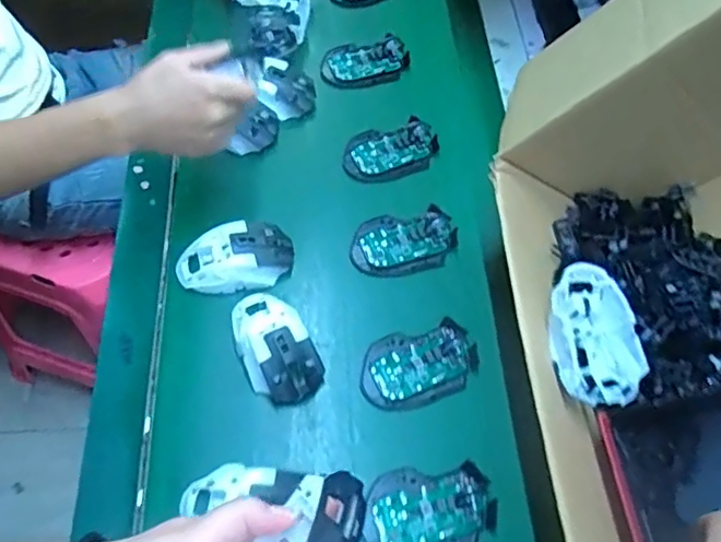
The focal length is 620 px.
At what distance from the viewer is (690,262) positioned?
568mm

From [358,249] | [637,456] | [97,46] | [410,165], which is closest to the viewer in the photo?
[637,456]

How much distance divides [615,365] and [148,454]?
40.8cm

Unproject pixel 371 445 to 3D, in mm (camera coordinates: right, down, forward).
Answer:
(11, 161, 569)

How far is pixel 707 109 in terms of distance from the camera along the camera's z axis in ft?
1.860

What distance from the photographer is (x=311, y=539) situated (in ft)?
1.049

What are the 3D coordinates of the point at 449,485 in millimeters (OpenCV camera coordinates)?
(78, 187, 536)

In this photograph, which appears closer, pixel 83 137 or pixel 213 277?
pixel 83 137

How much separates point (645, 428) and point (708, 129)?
297 millimetres

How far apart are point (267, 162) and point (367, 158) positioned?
11.7cm

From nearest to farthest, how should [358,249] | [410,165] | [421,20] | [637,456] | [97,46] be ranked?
[637,456], [358,249], [410,165], [421,20], [97,46]

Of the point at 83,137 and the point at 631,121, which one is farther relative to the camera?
the point at 631,121

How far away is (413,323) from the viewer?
0.644 meters

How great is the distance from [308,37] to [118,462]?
22.66 inches

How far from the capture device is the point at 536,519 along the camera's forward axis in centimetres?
57.4

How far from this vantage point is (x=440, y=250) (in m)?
0.665

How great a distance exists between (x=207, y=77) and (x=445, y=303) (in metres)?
0.323

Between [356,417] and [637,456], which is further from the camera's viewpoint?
[356,417]

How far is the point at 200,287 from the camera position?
615 mm

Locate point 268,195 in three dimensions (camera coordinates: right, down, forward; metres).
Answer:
(-0.106, -0.087, 0.704)

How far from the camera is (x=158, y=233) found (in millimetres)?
665

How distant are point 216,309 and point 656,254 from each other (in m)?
0.427

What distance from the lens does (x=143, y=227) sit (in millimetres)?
666
